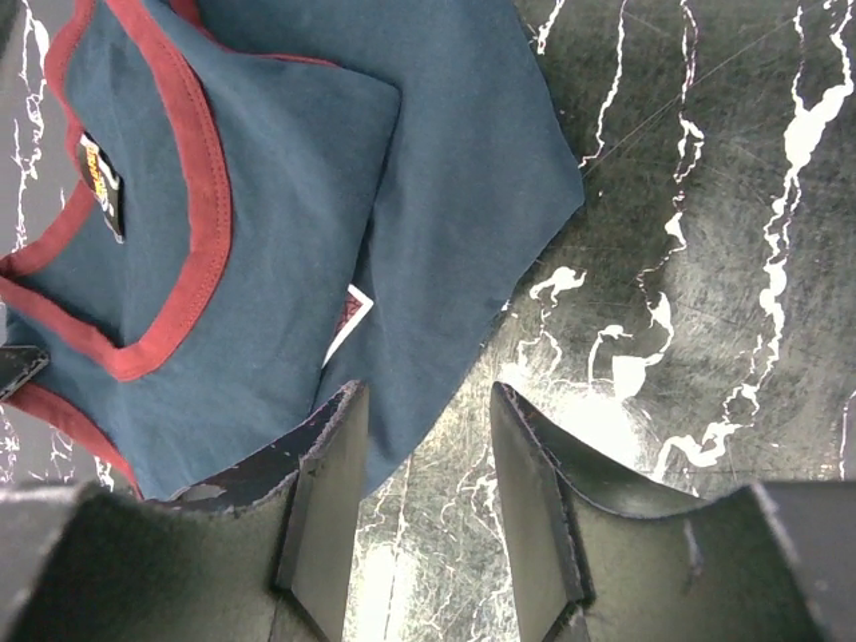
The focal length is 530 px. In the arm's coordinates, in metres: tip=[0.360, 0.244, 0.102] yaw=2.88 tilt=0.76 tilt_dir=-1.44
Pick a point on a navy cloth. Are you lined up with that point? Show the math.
Navy cloth: pixel (405, 173)
Going straight down, the gripper lands at: (500, 334)
Error right in the picture ≈ -0.034 m
Error up in the picture ≈ 0.069 m
Picture right, in the arm's axes = (cos(yaw), sin(yaw)) = (cos(2.88), sin(2.88)) = (-0.966, 0.259)
Picture up, in the arm's axes = (-sin(yaw), cos(yaw)) = (-0.259, -0.966)
Move = error right * picture right + error up * picture up = -0.034 * (-0.966, 0.259) + 0.069 * (-0.259, -0.966) = (0.015, -0.075) m
New position = tip + move = (0.360, 0.244) + (0.015, -0.075) = (0.375, 0.169) m
Length of the move = sqrt(0.015^2 + (-0.075)^2) = 0.076 m
Lined up (within 0.02 m)? 0.076 >= 0.02, so no
